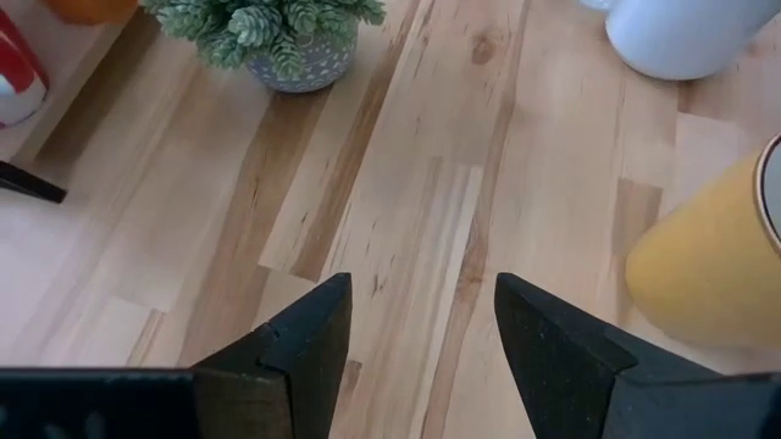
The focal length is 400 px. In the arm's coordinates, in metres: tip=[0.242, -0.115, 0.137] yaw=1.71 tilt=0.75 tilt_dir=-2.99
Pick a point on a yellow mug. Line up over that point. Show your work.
Yellow mug: pixel (703, 261)
Where the gripper would land: (413, 346)
Gap right in the image ≈ 0.134 m
Gap up in the image ≈ 0.030 m
Image right, in the arm's axes = (cos(yaw), sin(yaw)) = (cos(1.71), sin(1.71)) = (-0.139, 0.990)
Image up, in the arm's axes = (-sin(yaw), cos(yaw)) = (-0.990, -0.139)
Move = gap right · image right + gap up · image up = 0.134 · (-0.139, 0.990) + 0.030 · (-0.990, -0.139) = (-0.048, 0.128) m
Goal = tip + move = (0.242, -0.115) + (-0.048, 0.128) = (0.194, 0.013) m
Length of the move = √((-0.048)² + 0.128²) = 0.137 m
Lined up before moving (within 0.02 m)? 0.137 ≥ 0.02, so no
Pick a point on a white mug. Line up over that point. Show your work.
White mug: pixel (679, 38)
Where the gripper would land: (413, 346)
Gap right in the image ≈ 0.191 m
Gap up in the image ≈ 0.202 m
Image right, in the arm's axes = (cos(yaw), sin(yaw)) = (cos(1.71), sin(1.71)) = (-0.139, 0.990)
Image up, in the arm's axes = (-sin(yaw), cos(yaw)) = (-0.990, -0.139)
Move = gap right · image right + gap up · image up = 0.191 · (-0.139, 0.990) + 0.202 · (-0.990, -0.139) = (-0.227, 0.161) m
Goal = tip + move = (0.242, -0.115) + (-0.227, 0.161) = (0.015, 0.046) m
Length of the move = √((-0.227)² + 0.161²) = 0.278 m
Lined up before moving (within 0.02 m)? 0.278 ≥ 0.02, so no
